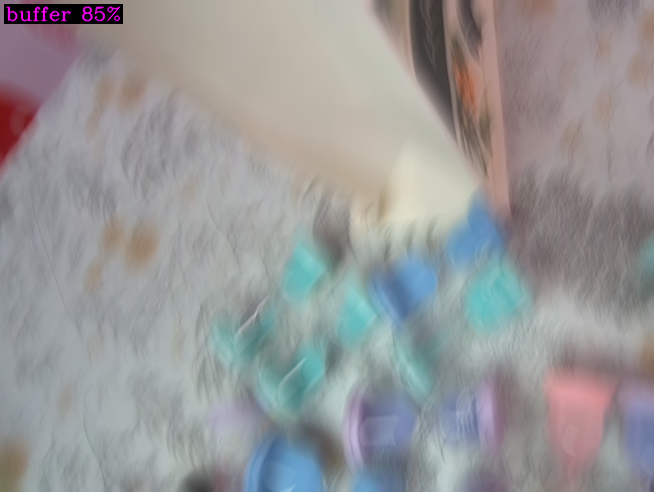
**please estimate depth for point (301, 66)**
22.5 cm

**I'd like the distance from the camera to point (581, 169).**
30.8 cm

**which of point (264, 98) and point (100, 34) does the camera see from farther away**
Point (264, 98)

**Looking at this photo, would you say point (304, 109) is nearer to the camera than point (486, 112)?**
Yes

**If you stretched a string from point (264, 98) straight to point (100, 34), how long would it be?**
6.8 cm

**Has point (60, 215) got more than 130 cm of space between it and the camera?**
No

